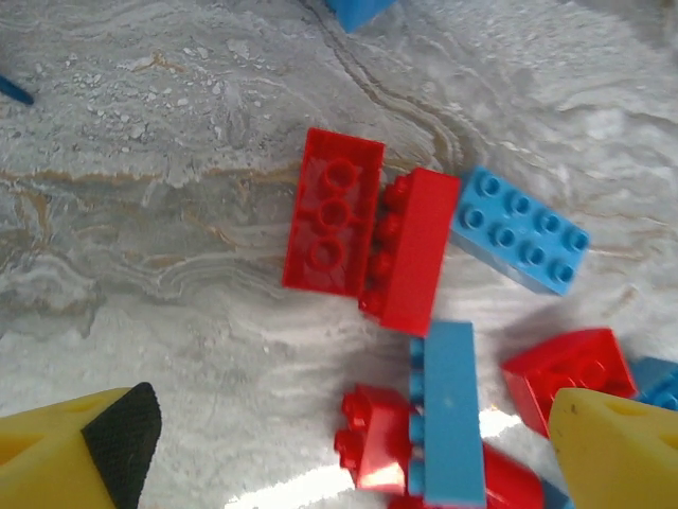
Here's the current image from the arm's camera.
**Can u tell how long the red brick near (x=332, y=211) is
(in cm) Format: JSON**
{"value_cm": 6.3}

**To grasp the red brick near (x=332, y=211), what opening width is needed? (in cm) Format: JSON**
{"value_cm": 3.2}

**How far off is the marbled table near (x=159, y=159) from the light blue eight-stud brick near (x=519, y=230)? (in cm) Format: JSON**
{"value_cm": 15.8}

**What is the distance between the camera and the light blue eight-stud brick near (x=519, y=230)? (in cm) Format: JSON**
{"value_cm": 18.2}

